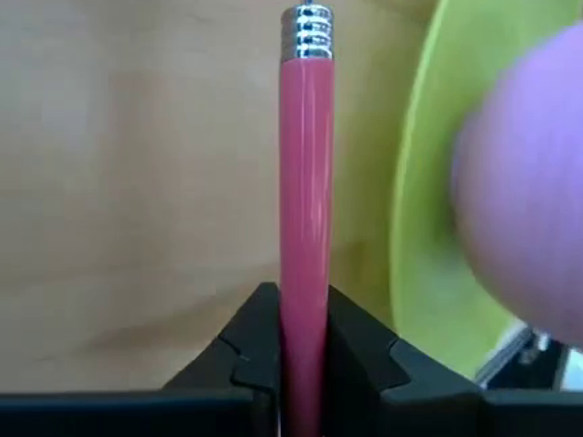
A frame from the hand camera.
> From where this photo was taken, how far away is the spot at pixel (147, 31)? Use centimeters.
9.6cm
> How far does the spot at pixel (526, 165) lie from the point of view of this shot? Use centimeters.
16.2cm
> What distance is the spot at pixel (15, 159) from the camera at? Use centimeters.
8.1cm
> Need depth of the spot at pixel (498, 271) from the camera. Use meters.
0.181m
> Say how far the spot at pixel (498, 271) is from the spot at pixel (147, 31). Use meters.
0.157m
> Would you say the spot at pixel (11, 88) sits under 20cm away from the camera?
yep
